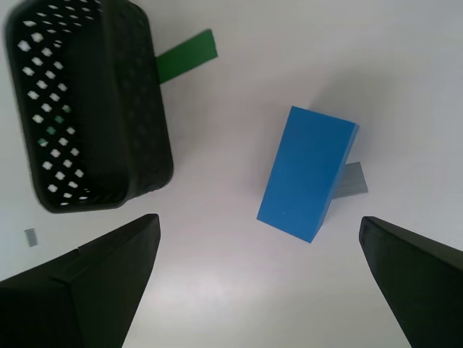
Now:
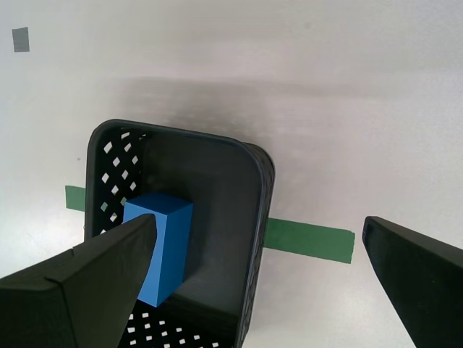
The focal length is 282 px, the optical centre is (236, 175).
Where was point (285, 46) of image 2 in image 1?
out of view
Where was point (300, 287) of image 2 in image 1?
[193, 107]
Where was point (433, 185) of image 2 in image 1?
out of view
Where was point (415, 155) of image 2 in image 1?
out of view
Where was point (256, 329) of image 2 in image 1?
[177, 168]
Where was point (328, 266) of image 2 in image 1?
[205, 75]
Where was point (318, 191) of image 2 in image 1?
[176, 18]
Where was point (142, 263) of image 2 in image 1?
on the gripper
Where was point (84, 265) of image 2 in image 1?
on the gripper
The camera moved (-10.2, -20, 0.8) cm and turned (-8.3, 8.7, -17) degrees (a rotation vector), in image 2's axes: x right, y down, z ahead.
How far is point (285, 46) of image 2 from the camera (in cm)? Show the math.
Same point in image 1: out of view, so can't triangulate
Depth by eye: about 20.5 cm
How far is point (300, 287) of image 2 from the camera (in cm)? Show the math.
Same point in image 1: (193, 107)
Lens distortion: small
Corrected for the turn = (193, 107) rotated by (8.3, -8.7, 17) degrees = (175, 42)
Parallax in y = 42 - 287 = -245 px
Pixels from centre = 42 - 175 = -133 px
Depth = (focal length * move down - pixels from centre * move ahead) / parallax = (282 * (-20) - (-133) * 0.8) / (-245) = (-5640 - (-106.4)) / (-245) = -5533.6 / (-245) = 22.6 cm
